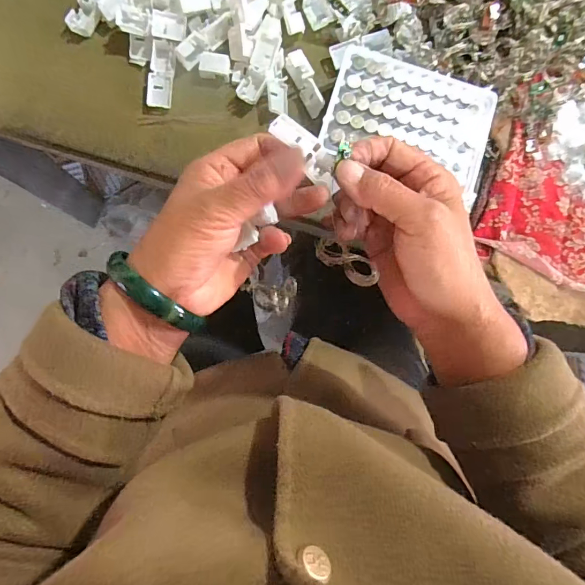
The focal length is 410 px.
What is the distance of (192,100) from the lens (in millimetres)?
344

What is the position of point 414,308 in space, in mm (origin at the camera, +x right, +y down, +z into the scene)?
(76, 10, 252)

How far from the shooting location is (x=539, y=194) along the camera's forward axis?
1.124 ft

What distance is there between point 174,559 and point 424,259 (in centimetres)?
18.5

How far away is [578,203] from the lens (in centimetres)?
34.6

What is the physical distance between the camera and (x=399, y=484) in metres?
0.191

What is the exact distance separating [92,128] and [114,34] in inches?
3.30

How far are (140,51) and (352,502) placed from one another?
1.229ft

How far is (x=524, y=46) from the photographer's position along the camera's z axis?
33.4cm

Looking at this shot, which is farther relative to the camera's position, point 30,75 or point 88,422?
point 30,75

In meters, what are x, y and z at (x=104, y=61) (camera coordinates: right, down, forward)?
(-0.161, -0.198, 0.348)

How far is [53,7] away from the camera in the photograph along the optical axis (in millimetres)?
349

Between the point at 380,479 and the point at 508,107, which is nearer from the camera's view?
the point at 380,479

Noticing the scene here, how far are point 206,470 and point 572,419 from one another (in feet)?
0.685

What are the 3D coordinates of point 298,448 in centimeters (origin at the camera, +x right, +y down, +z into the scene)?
(0.3, 7.8, 20.5)

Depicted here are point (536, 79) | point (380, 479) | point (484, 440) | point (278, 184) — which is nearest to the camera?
point (380, 479)

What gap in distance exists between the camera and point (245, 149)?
0.833ft

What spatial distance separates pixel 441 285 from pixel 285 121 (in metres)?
0.133

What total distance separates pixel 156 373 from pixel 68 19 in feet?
1.005

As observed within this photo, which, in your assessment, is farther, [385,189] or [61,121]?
[61,121]

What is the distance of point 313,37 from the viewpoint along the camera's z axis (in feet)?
1.184

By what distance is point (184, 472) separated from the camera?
220 millimetres

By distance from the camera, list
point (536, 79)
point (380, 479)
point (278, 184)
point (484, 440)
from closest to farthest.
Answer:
point (380, 479)
point (278, 184)
point (484, 440)
point (536, 79)
